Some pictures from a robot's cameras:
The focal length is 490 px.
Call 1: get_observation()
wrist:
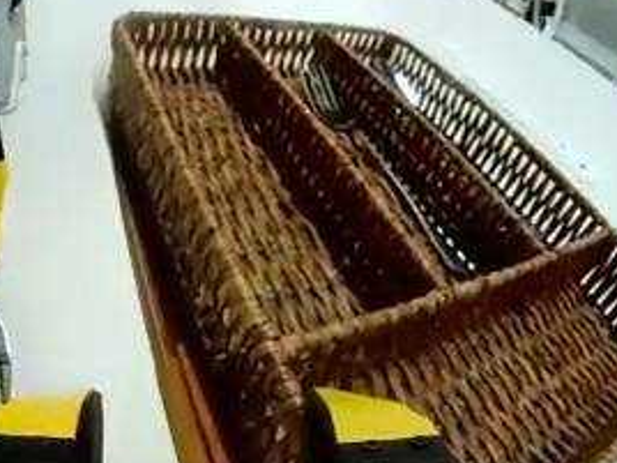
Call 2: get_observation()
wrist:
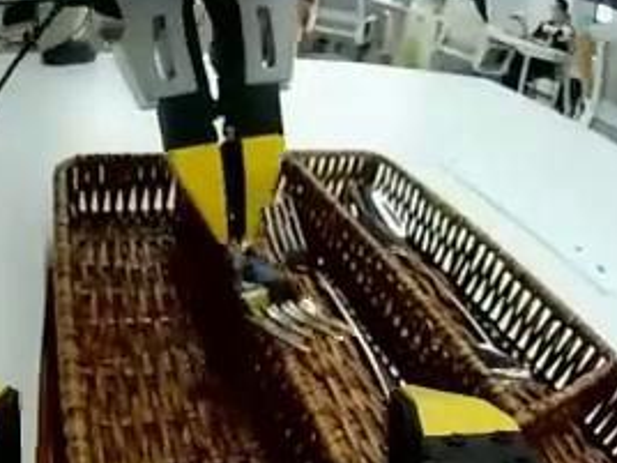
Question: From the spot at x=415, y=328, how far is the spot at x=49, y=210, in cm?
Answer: 26.3 cm

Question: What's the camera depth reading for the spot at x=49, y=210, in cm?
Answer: 32.1 cm

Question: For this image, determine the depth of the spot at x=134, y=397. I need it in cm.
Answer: 20.3 cm

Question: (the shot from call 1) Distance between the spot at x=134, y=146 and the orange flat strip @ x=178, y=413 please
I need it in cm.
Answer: 14.5 cm

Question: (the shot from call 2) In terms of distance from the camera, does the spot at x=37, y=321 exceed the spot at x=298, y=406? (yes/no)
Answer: yes

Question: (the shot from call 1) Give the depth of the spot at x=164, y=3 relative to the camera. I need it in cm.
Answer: 45.7 cm

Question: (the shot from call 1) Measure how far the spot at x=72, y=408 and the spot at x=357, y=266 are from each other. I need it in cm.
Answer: 16.1 cm

